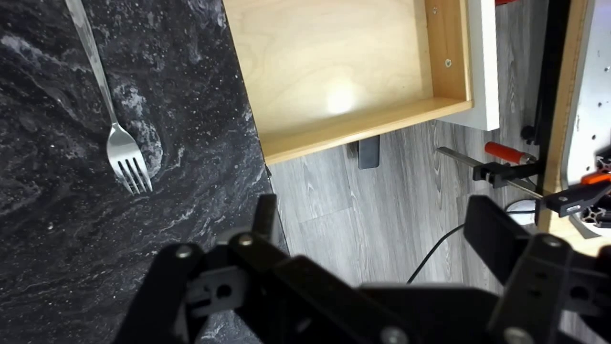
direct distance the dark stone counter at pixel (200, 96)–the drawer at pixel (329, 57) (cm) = 24.0
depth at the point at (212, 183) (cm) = 35.7
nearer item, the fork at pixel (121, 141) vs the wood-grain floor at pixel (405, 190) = fork
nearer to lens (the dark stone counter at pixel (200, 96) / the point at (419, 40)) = dark stone counter at pixel (200, 96)
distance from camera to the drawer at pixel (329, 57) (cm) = 50.8
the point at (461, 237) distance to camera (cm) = 163.1
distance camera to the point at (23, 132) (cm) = 30.5
